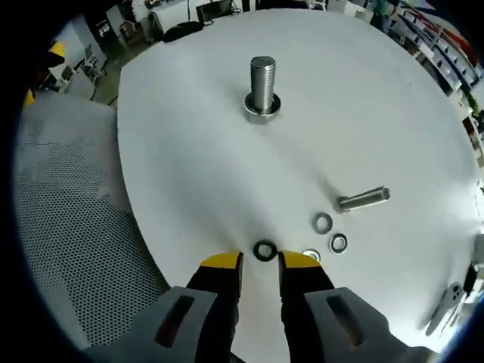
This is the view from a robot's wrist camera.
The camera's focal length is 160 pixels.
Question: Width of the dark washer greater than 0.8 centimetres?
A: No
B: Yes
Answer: B: Yes

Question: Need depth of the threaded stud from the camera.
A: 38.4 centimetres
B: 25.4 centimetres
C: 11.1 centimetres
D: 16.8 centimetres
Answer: C: 11.1 centimetres

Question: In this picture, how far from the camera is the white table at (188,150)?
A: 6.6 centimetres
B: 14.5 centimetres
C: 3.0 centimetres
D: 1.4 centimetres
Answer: B: 14.5 centimetres

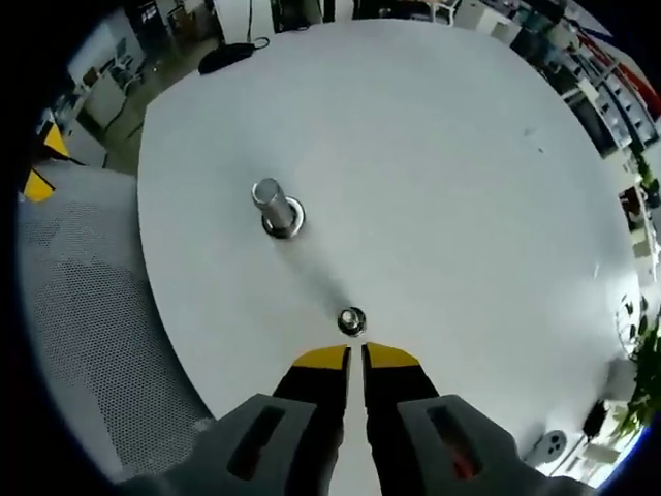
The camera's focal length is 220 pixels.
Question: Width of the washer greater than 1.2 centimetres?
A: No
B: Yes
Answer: B: Yes

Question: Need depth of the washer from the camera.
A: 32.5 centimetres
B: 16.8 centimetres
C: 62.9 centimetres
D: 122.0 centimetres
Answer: B: 16.8 centimetres

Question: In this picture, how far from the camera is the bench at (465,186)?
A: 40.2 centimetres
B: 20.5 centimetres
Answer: B: 20.5 centimetres

